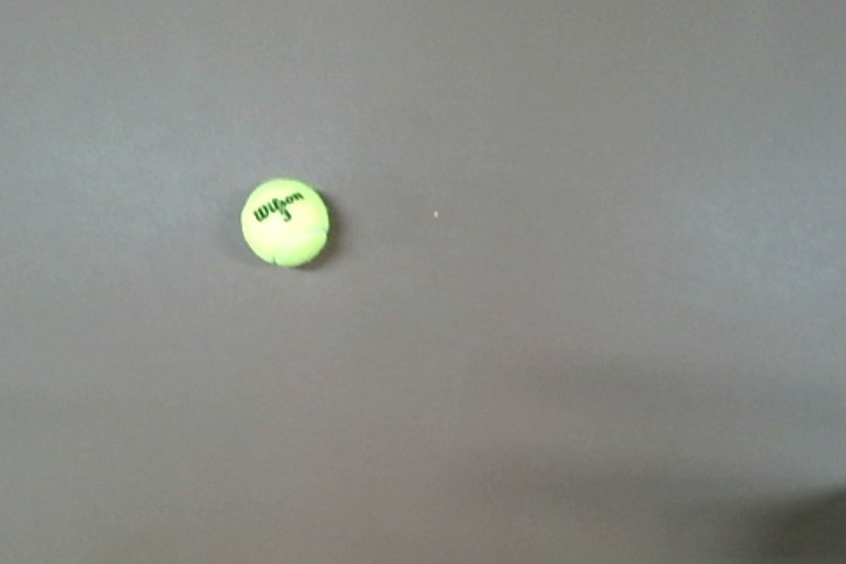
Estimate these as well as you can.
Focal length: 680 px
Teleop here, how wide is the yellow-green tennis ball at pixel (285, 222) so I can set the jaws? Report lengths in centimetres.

6.9 cm.

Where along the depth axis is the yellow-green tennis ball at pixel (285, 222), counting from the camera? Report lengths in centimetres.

51.7 cm.

